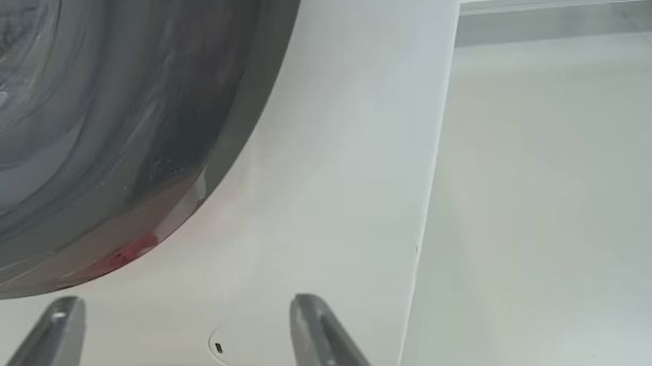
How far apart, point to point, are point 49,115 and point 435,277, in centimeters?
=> Roughly 48.0 centimeters
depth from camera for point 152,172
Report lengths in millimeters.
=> Roughly 288 millimeters
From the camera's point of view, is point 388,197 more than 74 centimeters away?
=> No
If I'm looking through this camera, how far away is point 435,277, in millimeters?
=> Roughly 640 millimeters
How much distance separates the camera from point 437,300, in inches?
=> Roughly 24.2 inches
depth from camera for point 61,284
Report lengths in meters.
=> Roughly 0.343 meters
